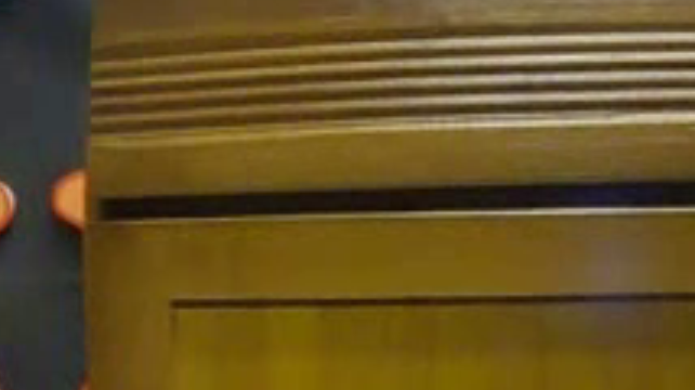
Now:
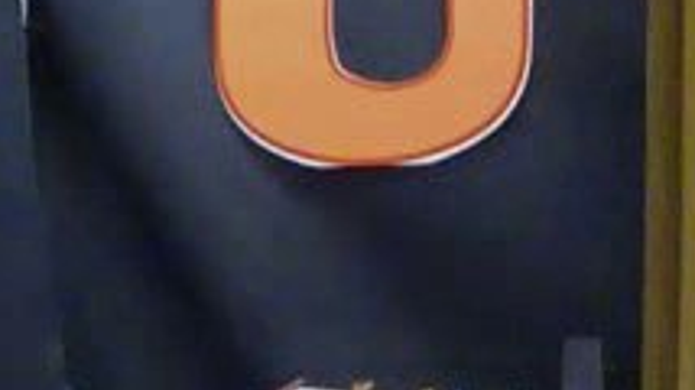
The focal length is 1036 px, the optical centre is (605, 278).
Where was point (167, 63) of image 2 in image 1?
out of view
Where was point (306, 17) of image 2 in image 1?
out of view
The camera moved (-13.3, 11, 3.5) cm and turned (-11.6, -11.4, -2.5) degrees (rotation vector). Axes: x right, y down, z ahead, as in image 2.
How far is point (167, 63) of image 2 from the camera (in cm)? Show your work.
In image 1: out of view, so can't triangulate
Depth by eye ≈ 76.5 cm
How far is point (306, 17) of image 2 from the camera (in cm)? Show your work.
In image 1: out of view, so can't triangulate
Depth by eye ≈ 76.9 cm
